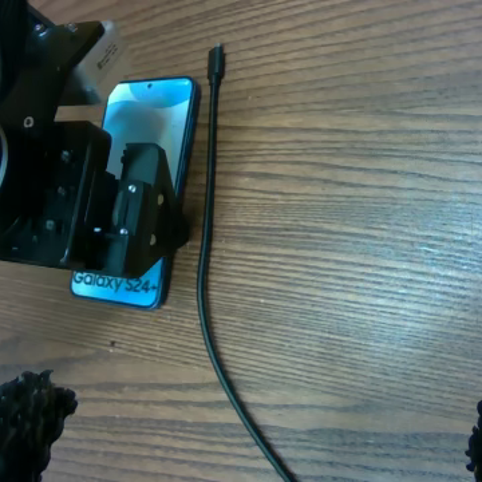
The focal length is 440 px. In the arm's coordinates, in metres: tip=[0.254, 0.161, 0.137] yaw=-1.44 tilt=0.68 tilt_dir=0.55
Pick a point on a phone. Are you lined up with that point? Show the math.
Phone: at (151, 106)
Spot straight below the gripper: (363, 353)
Error right in the picture ≈ -0.138 m
Error up in the picture ≈ 0.162 m
Picture right, in the arm's axes = (cos(yaw), sin(yaw)) = (cos(-1.44), sin(-1.44)) = (0.130, -0.991)
Picture up, in the arm's axes = (-sin(yaw), cos(yaw)) = (0.991, 0.130)
Move = error right × picture right + error up × picture up = -0.138 × (0.130, -0.991) + 0.162 × (0.991, 0.130) = (0.143, 0.158) m
Goal = tip + move = (0.254, 0.161) + (0.143, 0.158) = (0.397, 0.319) m
Distance to move = √(0.143² + 0.158²) = 0.213 m
Lined up (within 0.02 m)? 0.213 ≥ 0.02, so no
